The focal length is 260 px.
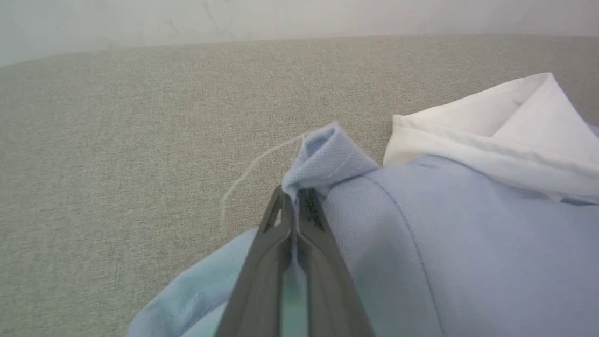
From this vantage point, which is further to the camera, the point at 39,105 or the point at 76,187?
the point at 39,105

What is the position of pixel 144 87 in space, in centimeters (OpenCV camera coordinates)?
(-14.6, -7.6, 24.4)

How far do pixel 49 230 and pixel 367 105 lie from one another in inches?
9.88

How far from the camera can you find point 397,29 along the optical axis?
456 mm

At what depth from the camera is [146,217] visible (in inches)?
6.67

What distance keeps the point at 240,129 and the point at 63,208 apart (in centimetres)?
12.9

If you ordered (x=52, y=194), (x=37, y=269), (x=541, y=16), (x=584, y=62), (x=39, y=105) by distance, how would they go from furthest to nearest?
(x=541, y=16) → (x=584, y=62) → (x=39, y=105) → (x=52, y=194) → (x=37, y=269)

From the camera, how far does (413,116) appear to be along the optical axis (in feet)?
0.726

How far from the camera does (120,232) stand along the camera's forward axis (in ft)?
0.538

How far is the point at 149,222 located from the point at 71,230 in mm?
49

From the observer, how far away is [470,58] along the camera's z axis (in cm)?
30.9

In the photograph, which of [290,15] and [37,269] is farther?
[290,15]

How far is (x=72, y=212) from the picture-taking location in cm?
17.1

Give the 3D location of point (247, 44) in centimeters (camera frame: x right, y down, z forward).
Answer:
(-6.1, -14.4, 30.0)

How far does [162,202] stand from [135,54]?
0.204 meters

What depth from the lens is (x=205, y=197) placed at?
178mm

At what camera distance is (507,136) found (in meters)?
0.190

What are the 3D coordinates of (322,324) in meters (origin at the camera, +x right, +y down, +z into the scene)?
(0.005, 0.033, 0.058)

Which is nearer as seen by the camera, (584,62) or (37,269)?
(37,269)

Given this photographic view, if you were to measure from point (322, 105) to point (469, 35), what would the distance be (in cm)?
28.8

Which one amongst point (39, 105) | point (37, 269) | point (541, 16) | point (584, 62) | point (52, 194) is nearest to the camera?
point (37, 269)

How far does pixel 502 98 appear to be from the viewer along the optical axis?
0.693 ft

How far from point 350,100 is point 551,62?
310 mm
